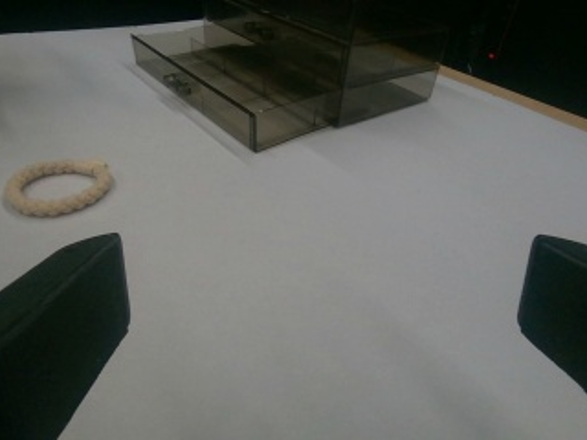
Prompt: Along the viewing direction, how far away is the spot at pixel (276, 46)? Roughly is fine. Spell it out.
Response: thirty-seven centimetres

Prompt: How much is the distance from the spot at pixel (81, 92) to the spot at pixel (276, 46)? Roughly is fine. Spell it out.
Response: eighteen centimetres

Prompt: Say the depth of the spot at pixel (193, 215). Roughly is fine. Spell it out.
Response: twenty-four centimetres

Prompt: From where the camera sits, does the spot at pixel (358, 248) lie nearer than the spot at pixel (542, 189)? Answer yes or no.
Response: yes

Prompt: Distance, the spot at pixel (426, 160) to the spot at pixel (193, 215)? Roughly is fine. Spell it out.
Response: nineteen centimetres

